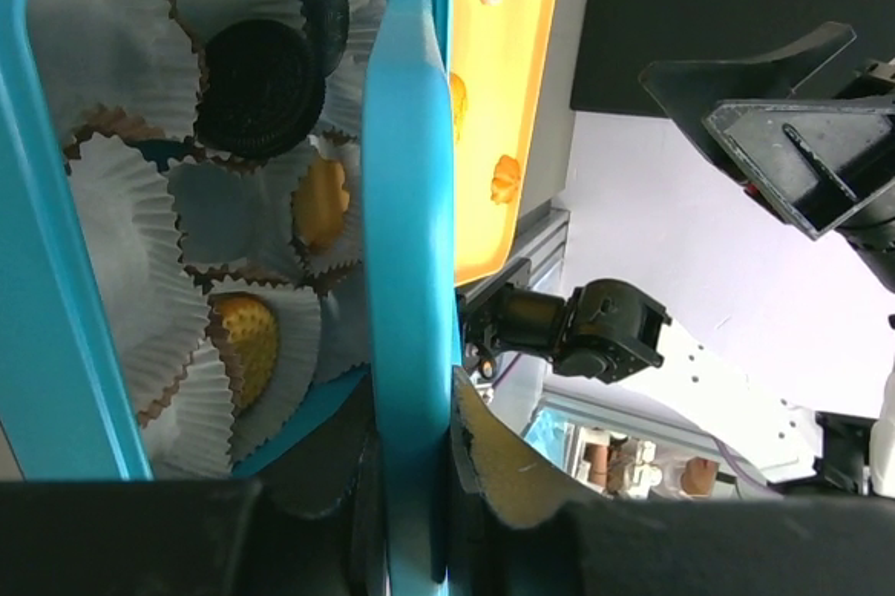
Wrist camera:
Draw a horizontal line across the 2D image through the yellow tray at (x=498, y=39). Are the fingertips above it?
no
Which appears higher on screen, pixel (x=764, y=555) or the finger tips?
the finger tips
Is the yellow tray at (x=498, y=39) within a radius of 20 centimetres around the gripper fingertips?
no
